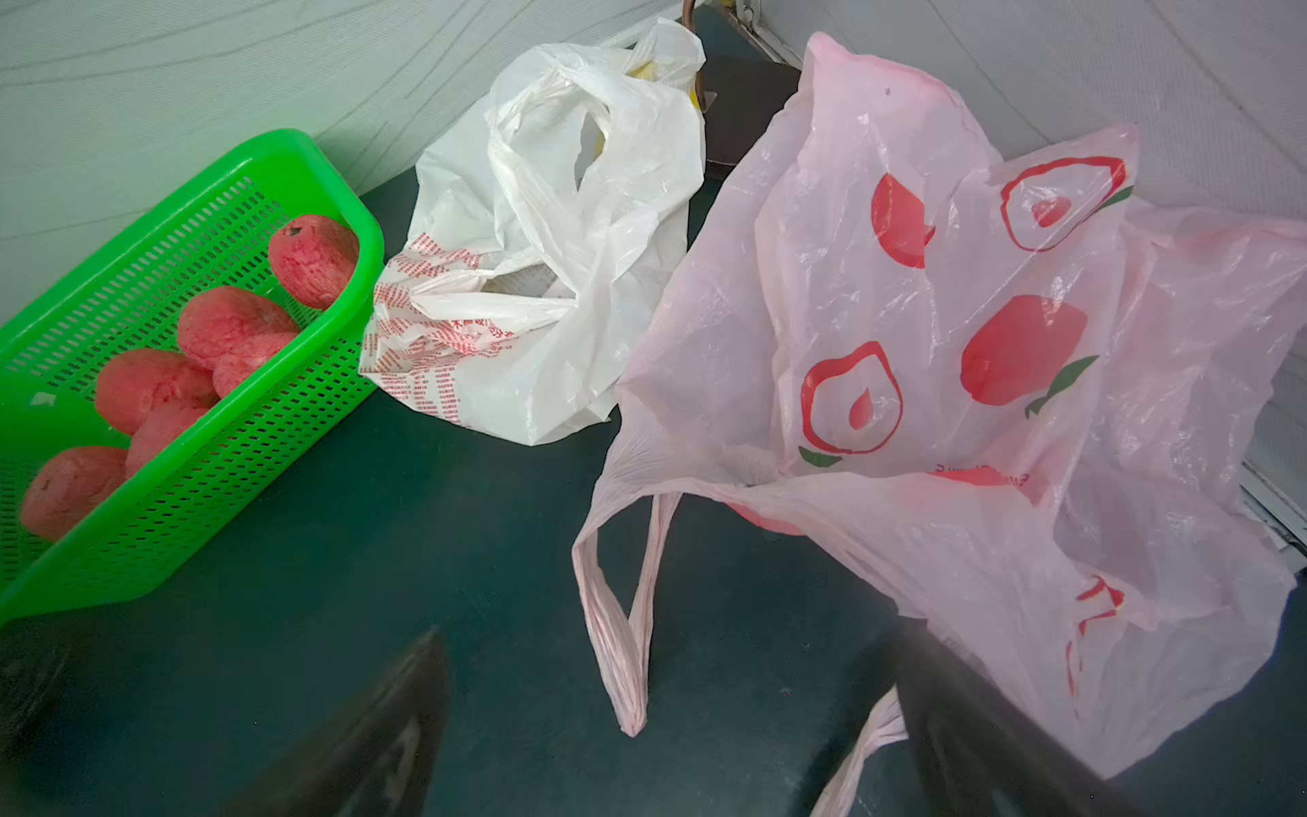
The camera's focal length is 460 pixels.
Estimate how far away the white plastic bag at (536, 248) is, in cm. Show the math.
Actual span: about 26.4 cm
Edges: (477, 429), (603, 49)
Span in the image = sqrt((603 - 477)^2 + (429 - 49)^2) = 400 px
Depth = focal length * actual span / span in the image = 460 * 26.4 / 400 = 30.4 cm
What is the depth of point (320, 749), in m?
0.07
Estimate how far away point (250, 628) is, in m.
0.34
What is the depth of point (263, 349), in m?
0.36
